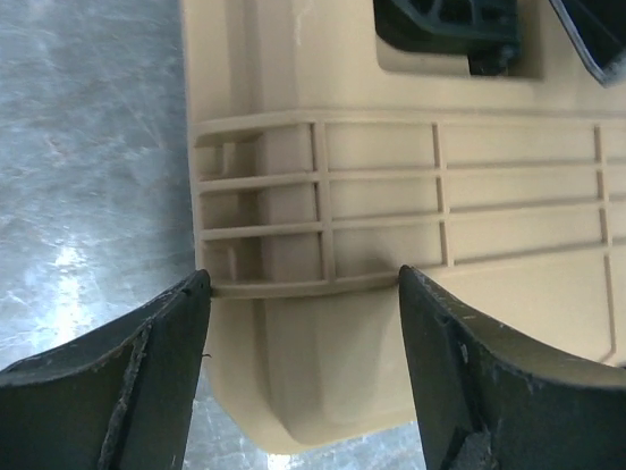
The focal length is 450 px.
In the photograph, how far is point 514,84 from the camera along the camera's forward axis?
0.173m

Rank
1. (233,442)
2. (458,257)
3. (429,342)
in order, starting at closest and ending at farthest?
(429,342)
(458,257)
(233,442)

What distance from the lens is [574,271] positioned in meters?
0.183

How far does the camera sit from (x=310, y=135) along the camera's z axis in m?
0.141

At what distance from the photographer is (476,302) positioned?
0.544 feet

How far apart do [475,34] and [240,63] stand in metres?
0.093

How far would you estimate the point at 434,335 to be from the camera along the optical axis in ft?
0.350

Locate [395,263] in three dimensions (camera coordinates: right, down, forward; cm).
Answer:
(2.8, 1.0, 15.2)

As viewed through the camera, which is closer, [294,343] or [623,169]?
[294,343]

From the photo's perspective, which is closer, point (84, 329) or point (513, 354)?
point (513, 354)

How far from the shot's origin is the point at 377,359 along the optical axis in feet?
0.502

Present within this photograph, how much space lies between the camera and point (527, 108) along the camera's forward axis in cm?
17.5

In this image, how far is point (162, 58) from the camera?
332 mm

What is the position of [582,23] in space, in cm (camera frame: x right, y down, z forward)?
(9.2, -7.2, 14.9)

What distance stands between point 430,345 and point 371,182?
0.059m

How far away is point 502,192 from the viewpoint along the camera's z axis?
0.557ft

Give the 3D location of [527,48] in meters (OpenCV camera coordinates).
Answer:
(0.091, -0.079, 0.184)

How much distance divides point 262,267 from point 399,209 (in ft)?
0.166

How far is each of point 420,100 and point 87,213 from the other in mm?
257

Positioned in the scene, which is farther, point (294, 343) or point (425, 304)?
point (294, 343)

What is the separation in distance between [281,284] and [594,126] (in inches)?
5.95

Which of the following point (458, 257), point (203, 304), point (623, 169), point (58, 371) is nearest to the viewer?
point (58, 371)

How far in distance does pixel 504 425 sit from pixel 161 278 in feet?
0.982
